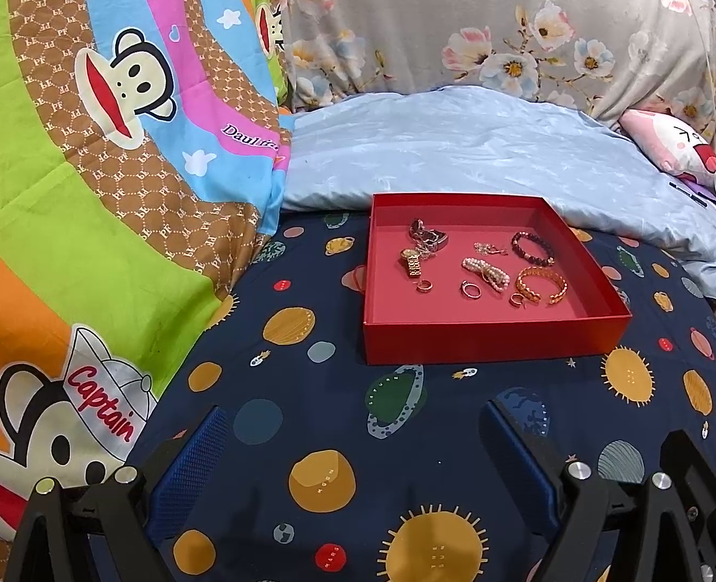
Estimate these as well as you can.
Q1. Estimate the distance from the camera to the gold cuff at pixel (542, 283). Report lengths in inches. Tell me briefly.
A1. 13.1 inches from the camera.

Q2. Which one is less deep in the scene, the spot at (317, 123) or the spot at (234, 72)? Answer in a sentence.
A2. The spot at (234, 72) is nearer the lens.

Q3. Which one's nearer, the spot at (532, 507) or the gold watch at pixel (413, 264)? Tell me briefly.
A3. The spot at (532, 507), by the look of it.

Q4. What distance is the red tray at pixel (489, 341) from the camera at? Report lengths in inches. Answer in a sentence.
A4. Its depth is about 9.6 inches.

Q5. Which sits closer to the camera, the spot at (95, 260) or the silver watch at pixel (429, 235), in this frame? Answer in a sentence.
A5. The spot at (95, 260) is closer to the camera.

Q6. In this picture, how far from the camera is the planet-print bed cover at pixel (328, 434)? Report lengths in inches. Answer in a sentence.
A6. The depth is 8.9 inches.

